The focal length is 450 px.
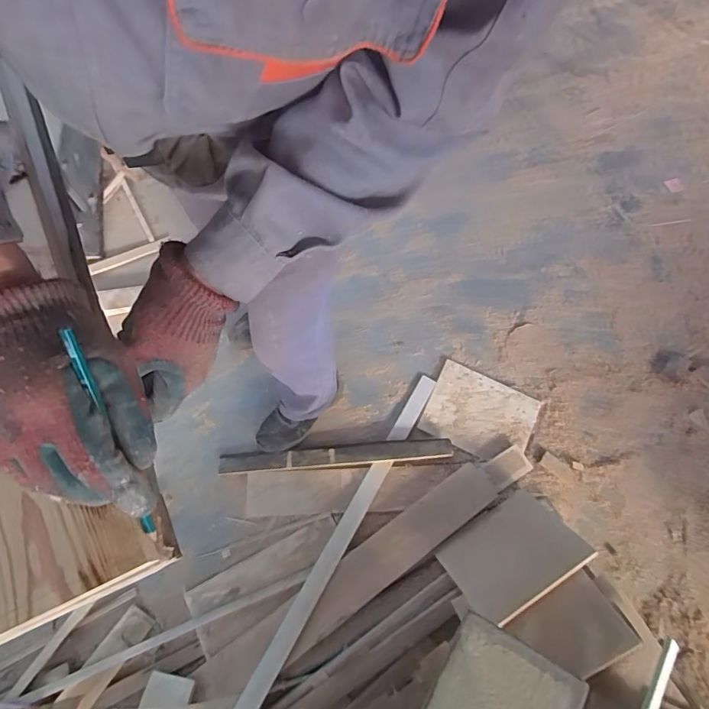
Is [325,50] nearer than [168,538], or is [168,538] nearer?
[325,50]

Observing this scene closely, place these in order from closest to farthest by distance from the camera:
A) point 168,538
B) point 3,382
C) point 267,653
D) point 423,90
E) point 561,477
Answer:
1. point 3,382
2. point 423,90
3. point 168,538
4. point 267,653
5. point 561,477

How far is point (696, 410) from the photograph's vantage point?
127.0 centimetres

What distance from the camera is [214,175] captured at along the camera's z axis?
0.437 meters

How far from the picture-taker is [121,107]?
0.886ft

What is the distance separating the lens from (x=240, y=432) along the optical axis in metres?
1.239

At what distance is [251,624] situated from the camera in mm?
1021

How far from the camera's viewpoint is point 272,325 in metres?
0.723

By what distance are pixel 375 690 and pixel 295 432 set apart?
598 mm

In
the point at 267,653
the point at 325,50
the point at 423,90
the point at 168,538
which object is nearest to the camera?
the point at 325,50

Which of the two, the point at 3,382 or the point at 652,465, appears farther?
the point at 652,465

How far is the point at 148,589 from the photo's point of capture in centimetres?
109.7

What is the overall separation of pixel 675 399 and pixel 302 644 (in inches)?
47.01

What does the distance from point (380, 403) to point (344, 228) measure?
3.173ft

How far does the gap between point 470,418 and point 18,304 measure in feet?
3.780

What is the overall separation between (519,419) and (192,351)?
1096 mm

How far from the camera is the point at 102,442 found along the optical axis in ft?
0.852

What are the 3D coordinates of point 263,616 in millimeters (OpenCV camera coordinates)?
(-208, 601, 1031)

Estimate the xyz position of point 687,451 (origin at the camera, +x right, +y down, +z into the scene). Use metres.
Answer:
(0.932, 0.273, 1.258)

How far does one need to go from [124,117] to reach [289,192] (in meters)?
0.109

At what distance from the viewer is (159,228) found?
1453 millimetres

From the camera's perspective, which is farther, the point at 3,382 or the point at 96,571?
the point at 96,571

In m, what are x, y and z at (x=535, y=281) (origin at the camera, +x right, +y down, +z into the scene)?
(0.581, -0.234, 1.436)
